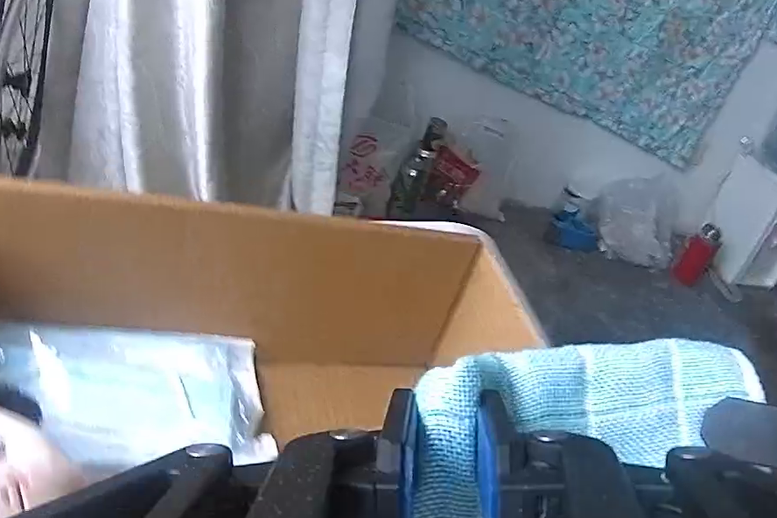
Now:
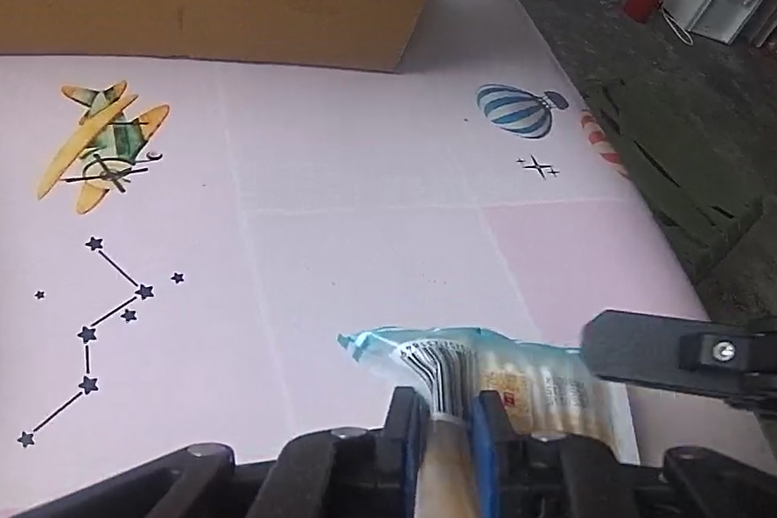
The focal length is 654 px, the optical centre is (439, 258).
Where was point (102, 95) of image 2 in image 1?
out of view
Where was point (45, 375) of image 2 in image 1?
out of view
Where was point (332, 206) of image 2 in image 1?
out of view
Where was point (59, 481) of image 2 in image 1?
out of view
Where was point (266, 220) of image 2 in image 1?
out of view
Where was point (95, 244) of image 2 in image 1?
out of view
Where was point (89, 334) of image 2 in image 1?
out of view
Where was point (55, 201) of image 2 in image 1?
out of view
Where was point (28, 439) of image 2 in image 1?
out of view
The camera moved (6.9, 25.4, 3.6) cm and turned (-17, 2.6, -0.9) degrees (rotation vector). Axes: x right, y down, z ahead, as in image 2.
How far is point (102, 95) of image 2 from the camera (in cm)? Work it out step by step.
In image 1: out of view, so can't triangulate
Depth ≈ 23.7 cm
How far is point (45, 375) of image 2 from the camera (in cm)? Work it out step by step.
In image 1: out of view, so can't triangulate
Depth ≈ 16.4 cm
